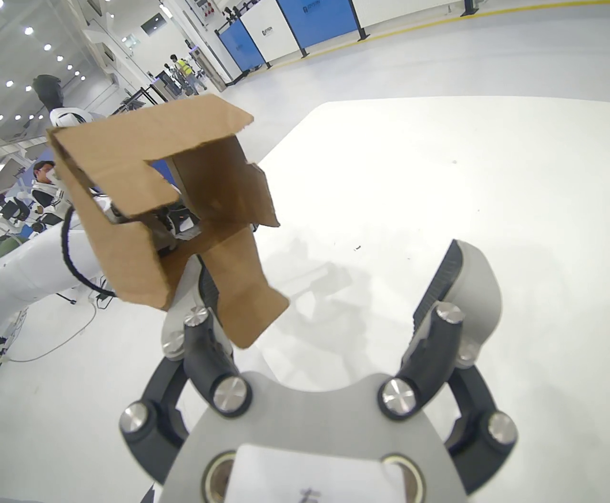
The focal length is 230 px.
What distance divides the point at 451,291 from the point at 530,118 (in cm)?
45.3

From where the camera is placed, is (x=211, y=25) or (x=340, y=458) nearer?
(x=340, y=458)

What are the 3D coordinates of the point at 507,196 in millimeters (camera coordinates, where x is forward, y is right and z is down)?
(295, 255, -54)

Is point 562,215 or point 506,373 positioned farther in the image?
point 562,215

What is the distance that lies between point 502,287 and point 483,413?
9.15 inches

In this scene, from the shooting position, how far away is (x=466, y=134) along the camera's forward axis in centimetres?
39.0

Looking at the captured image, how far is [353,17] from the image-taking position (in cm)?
305.5

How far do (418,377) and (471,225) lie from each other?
298 mm

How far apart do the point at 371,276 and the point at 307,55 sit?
5.002 meters

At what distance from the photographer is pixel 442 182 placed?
35.6 cm

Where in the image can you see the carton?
(142, 190)

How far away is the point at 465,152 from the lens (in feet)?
1.207

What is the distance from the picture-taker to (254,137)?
2.779m

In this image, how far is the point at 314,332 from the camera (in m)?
0.306

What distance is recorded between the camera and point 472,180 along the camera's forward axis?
333 millimetres

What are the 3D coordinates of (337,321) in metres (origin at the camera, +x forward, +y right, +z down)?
(0.300, 0.033, 0.110)

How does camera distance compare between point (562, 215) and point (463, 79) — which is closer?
point (562, 215)

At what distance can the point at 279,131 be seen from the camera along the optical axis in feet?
8.289
